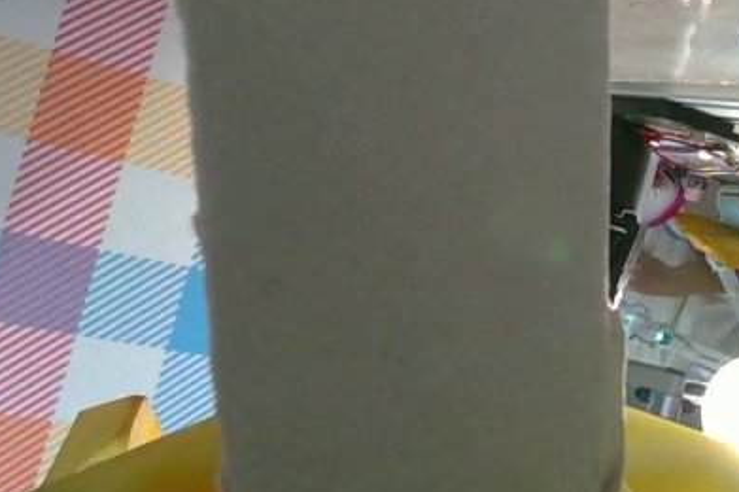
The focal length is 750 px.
1. Q: in the gripper's frame, how should the end effector translate to align with the box at [395, 65] (mm)?
3 to the left, 55 up
